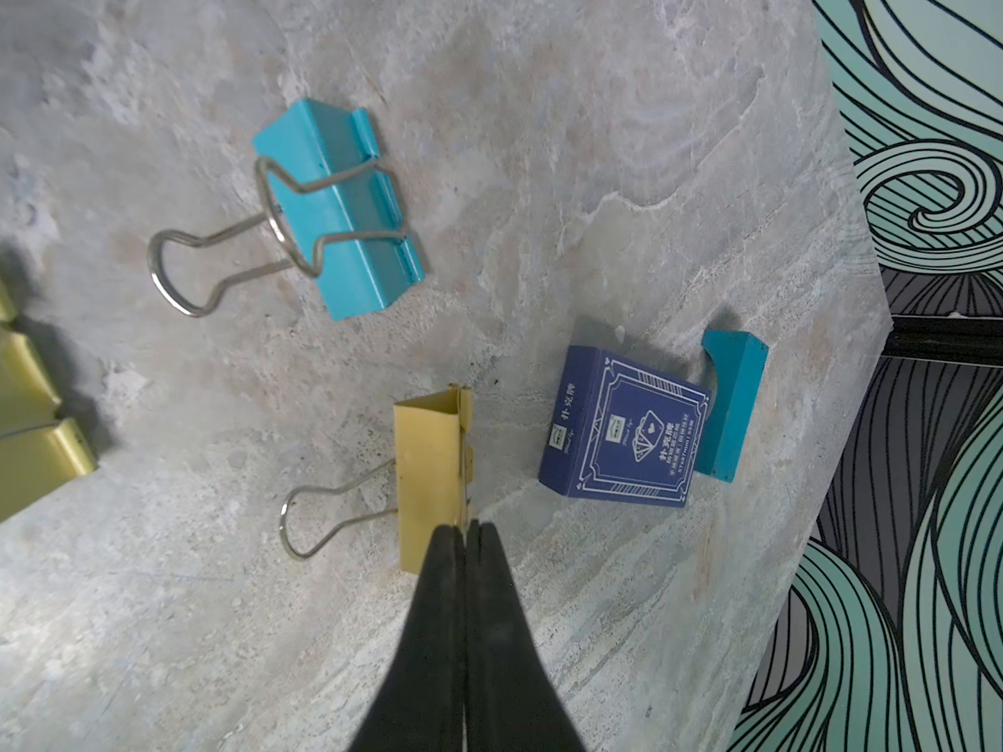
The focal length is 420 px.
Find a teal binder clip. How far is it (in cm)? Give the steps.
Pixel: (325, 189)
Edge pixels: (150, 273), (392, 186)
Apparent span = sqrt((392 - 150)^2 + (273 - 186)^2) = 257 px
Real span: about 7.0 cm
Depth = focal length * real span / apparent span = 420 * 7.0 / 257 = 11.4 cm
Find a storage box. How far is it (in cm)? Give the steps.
Pixel: (630, 416)
Edge pixels: (609, 499), (641, 366)
Apparent span = sqrt((641 - 609)^2 + (499 - 366)^2) = 137 px
Real span: about 5.7 cm
Depth = focal length * real span / apparent span = 420 * 5.7 / 137 = 17.5 cm
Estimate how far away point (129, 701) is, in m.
0.113
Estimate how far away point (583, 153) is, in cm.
19.0
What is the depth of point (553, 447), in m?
0.184
